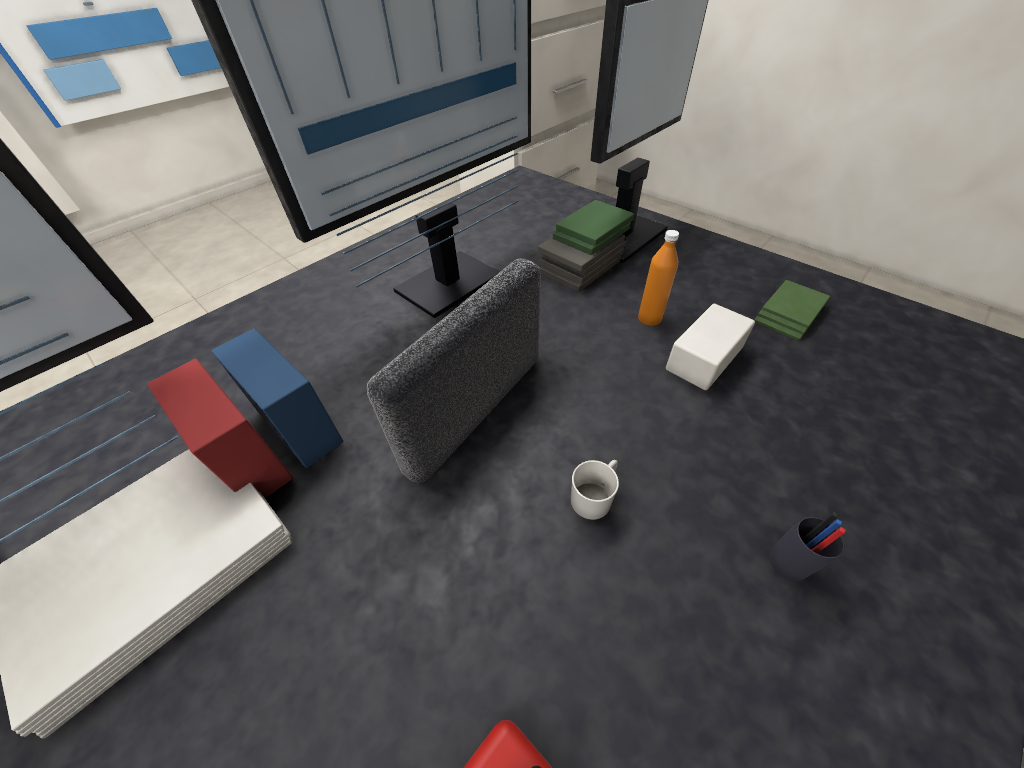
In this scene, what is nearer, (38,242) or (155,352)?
(38,242)

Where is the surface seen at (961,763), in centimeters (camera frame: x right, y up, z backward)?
(64.9, -54.8, -61.8)

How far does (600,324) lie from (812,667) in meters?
0.896

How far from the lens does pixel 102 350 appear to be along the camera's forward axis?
2390mm

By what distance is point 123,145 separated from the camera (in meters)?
3.087

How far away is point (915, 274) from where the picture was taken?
2546mm

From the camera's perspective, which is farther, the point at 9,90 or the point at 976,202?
the point at 9,90

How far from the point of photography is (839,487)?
0.909 meters

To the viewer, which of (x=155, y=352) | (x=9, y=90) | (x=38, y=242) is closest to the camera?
(x=38, y=242)

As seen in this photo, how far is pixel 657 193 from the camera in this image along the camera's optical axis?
336.5cm

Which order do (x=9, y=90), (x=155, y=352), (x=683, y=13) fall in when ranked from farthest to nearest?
(x=9, y=90), (x=155, y=352), (x=683, y=13)

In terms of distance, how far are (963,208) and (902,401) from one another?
2.092 m

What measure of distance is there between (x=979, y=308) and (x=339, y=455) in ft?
11.065

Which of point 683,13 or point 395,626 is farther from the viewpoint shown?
point 683,13

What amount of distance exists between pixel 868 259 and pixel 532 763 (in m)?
3.281

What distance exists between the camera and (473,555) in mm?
838

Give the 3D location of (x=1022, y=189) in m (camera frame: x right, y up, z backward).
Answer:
(2.481, 0.945, -2.079)

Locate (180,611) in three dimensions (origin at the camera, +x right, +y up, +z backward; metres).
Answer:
(-0.574, -0.394, -0.741)

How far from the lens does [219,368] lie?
120.8 centimetres

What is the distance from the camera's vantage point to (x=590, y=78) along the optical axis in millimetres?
2471

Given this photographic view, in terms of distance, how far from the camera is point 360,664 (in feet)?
2.371

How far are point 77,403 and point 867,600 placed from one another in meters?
1.858

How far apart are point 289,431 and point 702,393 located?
973 mm
